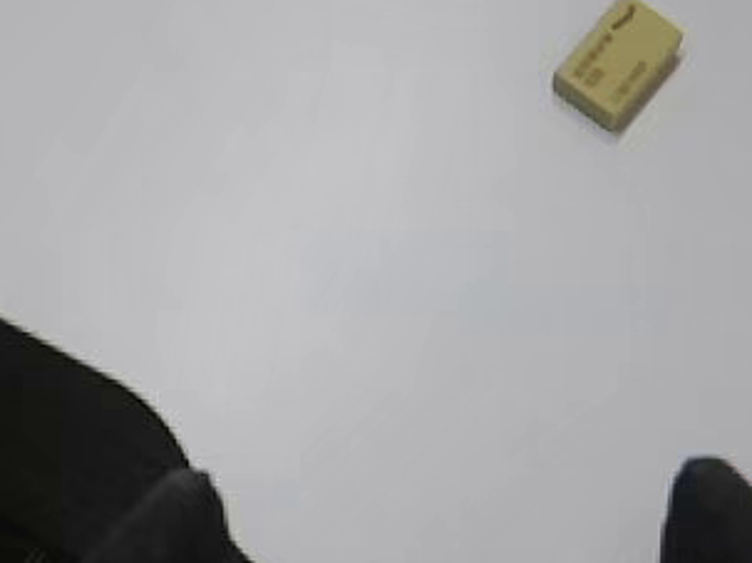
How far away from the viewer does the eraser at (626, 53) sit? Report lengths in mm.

330 millimeters

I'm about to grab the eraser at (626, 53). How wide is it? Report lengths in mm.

23 millimeters

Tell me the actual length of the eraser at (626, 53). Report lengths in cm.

3.4 centimeters

